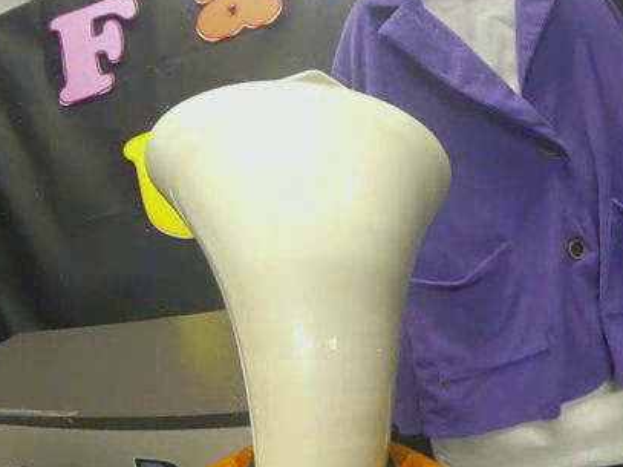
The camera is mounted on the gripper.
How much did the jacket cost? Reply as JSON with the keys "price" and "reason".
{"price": null, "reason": "The photo can't show what the jacket cost."}
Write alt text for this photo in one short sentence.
A glossy cream object with a flared top stands in front of a purple jacket and a black backdrop with colorful cutouts.
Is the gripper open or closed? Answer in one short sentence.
It's not possible to tell, because too little of the gripper can be seen.
Need depth of the point at column 88, row 414 from the camera.
38.3 cm
Please report the distance between the lens and the purple jacket at column 548, row 198.
48.2 cm
hey which is further back, the white dress form at column 579, row 426 or the point at column 222, row 72
the point at column 222, row 72
how far is the white dress form at column 579, row 426 from the purple jacket at column 548, row 198 in real life
30.3 cm
